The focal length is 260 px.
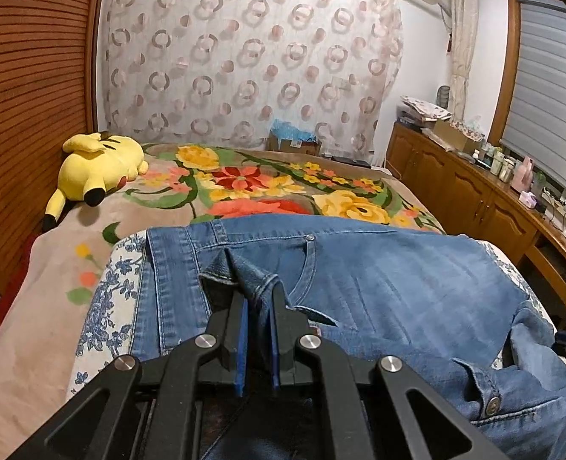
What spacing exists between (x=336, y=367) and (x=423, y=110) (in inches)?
83.87

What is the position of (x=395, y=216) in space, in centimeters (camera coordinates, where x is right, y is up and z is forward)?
(46.9, 5.4, 102.3)

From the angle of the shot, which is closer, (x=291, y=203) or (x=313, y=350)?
(x=313, y=350)

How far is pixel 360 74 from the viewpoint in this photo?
171.0 centimetres

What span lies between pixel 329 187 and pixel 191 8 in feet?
4.96

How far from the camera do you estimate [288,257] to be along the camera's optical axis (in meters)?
0.27

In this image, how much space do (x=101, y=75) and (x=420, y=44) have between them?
2532mm

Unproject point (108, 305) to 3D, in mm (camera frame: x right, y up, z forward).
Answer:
(-150, -67, 186)

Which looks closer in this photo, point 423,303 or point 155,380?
point 155,380

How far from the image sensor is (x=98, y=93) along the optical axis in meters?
1.38

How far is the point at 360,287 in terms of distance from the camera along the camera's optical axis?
0.841 ft

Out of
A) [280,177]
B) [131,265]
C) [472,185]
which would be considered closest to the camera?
[131,265]

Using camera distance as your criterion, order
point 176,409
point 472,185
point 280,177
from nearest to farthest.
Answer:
point 176,409 < point 280,177 < point 472,185

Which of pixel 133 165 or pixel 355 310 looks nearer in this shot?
pixel 355 310

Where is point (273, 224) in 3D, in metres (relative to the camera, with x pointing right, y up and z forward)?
(-0.011, 0.007, 0.304)

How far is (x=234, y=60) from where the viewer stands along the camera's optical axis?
1.51 metres

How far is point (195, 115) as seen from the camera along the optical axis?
5.524 ft

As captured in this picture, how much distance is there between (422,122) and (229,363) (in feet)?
7.11

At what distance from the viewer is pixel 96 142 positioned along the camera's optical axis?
62.4 cm

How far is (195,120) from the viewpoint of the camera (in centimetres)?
170.3

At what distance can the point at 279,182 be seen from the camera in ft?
3.45

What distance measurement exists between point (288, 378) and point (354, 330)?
15.9 centimetres

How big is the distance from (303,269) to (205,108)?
1.76 meters
